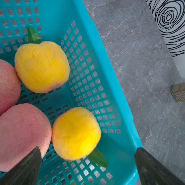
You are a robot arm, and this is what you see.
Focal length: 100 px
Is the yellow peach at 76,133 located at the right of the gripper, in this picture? nope
